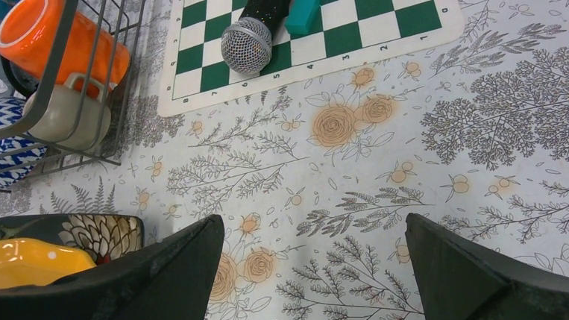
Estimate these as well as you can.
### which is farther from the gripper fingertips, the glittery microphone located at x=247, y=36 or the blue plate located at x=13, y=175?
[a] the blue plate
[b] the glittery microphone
a

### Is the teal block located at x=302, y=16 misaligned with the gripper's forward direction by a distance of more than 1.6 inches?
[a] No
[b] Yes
a

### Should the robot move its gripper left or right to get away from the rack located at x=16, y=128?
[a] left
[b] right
b

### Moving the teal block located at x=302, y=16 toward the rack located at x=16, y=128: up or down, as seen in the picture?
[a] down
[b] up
a

